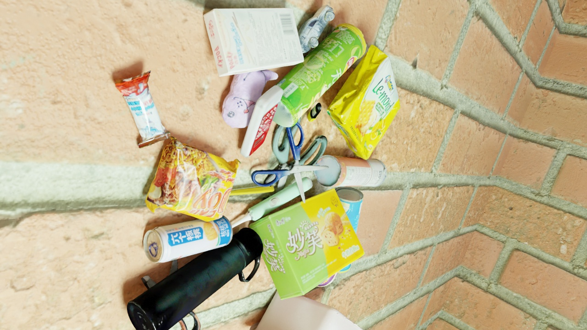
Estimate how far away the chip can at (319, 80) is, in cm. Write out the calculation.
Edges: (360, 30), (273, 118)
True size across the line of sight ≈ 21.5 cm
Apparent size = √((360 − 273)² + (118 − 30)²) = 124 px
Focal length ≈ 420 px
Depth = focal length × true size ÷ apparent size = 420 × 21.5 ÷ 124 = 72.8 cm
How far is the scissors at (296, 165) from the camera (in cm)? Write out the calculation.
Edges: (299, 122), (253, 183)
True size across the line of sight ≈ 14.0 cm
Apparent size = √((299 − 253)² + (183 − 122)²) = 76 px
Depth = focal length × true size ÷ apparent size = 420 × 14.0 ÷ 76 = 77.4 cm
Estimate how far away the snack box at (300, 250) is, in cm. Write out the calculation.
Edges: (265, 264), (352, 225)
True size across the line of sight ≈ 19.1 cm
Apparent size = √((352 − 265)² + (264 − 225)²) = 95 px
Depth = focal length × true size ÷ apparent size = 420 × 19.1 ÷ 95 = 84.4 cm
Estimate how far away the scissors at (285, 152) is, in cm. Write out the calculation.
Edges: (299, 128), (263, 181)
True size across the line of sight ≈ 12.5 cm
Apparent size = √((299 − 263)² + (181 − 128)²) = 64 px
Depth = focal length × true size ÷ apparent size = 420 × 12.5 ÷ 64 = 82.0 cm
